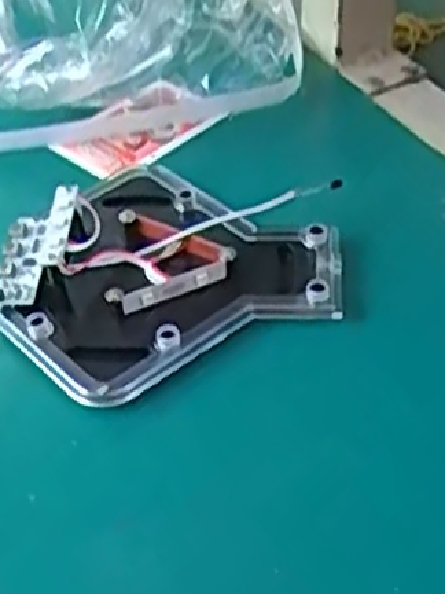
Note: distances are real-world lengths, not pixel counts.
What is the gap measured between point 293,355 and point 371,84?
0.735 ft

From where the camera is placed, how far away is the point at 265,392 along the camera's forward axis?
15.09 inches

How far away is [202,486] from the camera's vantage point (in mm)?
353

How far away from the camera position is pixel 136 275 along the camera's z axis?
42.2 centimetres

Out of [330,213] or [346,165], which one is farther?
[346,165]

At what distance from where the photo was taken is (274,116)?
1.769ft

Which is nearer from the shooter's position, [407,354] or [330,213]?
[407,354]

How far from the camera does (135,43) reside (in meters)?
0.468

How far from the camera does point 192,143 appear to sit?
0.529m

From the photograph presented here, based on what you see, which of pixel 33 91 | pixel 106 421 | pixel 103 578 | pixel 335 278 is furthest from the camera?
pixel 33 91

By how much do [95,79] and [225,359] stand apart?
0.172 m

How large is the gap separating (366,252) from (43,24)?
0.842ft

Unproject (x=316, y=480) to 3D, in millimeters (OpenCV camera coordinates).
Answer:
(35, 68, 355)

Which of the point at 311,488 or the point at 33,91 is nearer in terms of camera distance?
the point at 311,488

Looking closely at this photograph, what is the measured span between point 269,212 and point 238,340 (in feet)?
0.247

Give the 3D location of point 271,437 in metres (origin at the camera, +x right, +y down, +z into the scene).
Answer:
(0.019, 0.054, 0.368)

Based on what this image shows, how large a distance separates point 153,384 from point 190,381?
15 mm

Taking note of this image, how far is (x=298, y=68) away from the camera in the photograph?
1.867ft

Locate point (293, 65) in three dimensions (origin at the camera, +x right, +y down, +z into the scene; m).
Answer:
(0.040, -0.134, 0.567)

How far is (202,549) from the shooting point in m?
0.335

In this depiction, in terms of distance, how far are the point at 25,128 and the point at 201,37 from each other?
0.111 meters

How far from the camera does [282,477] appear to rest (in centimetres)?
35.6

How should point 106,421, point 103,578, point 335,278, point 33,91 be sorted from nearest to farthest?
point 103,578 → point 106,421 → point 335,278 → point 33,91
